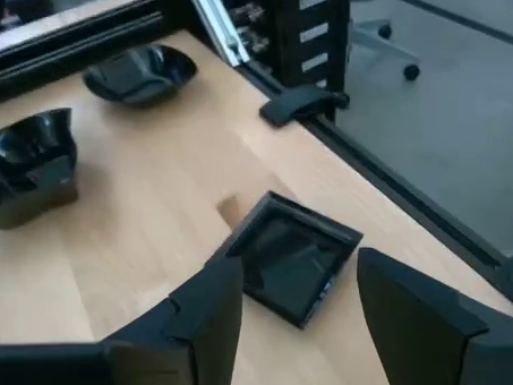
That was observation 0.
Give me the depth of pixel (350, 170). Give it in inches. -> The camera is 9.5 inches from pixel (350, 170).
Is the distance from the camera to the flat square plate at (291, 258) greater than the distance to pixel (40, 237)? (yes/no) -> No.
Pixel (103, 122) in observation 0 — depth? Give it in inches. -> Looks like 12.4 inches.
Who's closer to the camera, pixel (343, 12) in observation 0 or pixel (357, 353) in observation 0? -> Pixel (357, 353) in observation 0 is closer.
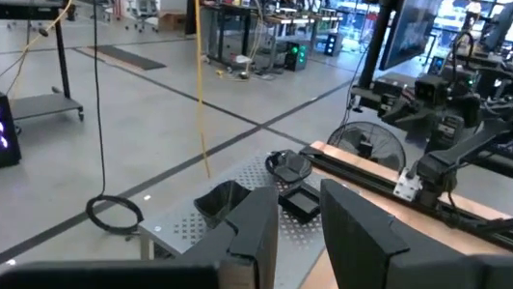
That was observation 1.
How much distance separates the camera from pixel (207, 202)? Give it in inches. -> Depth: 18.2 inches.
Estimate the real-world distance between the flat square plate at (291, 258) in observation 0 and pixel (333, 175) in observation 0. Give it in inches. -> About 2.9 inches apart.
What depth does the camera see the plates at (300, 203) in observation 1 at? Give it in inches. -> About 19.8 inches from the camera.
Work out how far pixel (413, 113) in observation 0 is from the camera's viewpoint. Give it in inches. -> That's 52.2 inches.
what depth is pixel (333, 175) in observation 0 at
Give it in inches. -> Around 9.5 inches.
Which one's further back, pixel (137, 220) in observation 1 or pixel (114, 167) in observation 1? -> pixel (114, 167) in observation 1
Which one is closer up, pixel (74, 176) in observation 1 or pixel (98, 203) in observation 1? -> Going with pixel (98, 203) in observation 1.
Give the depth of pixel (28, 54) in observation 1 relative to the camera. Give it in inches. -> I'd estimate 154.7 inches.
